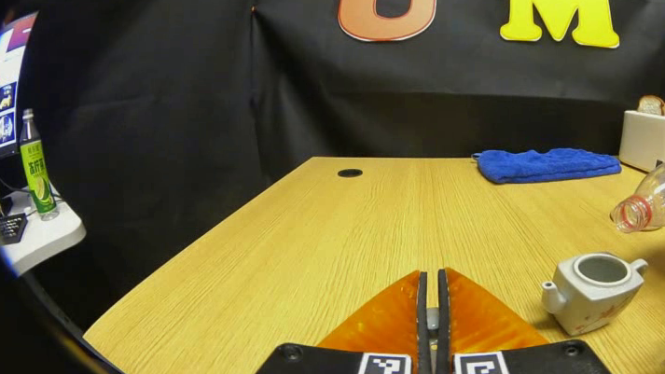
Operator: What's the spatial distance between the blue towel at <547, 164> and the white toaster at <658, 138>? Reply in plain English.
Robot: About 29.0 cm.
Operator: Please verify whether the lens is less than 70 cm from the blue towel at <547, 164>. Yes or no?
Robot: Yes.
Operator: How far does pixel <519, 195> sit from the wooden table at <325, 248>? Reply in plain English.
Robot: Straight line: 33.5 cm.
Operator: camera to the wooden table at <325, 248> longer than camera to pixel <287, 313>? Yes or no?
Robot: Yes.
Operator: In this picture, how far from the camera is the white toaster at <658, 138>? Reply in plain English.
Robot: 33.3 cm, roughly.
Operator: Which is nearer to the camera, would you say: pixel <592, 330> or pixel <663, 68>? Reply in plain English.
Robot: Pixel <592, 330>.
Operator: Which sits in front relative to the camera, pixel <269, 160> or pixel <317, 28>? Reply in plain English.
Robot: Pixel <317, 28>, it seems.
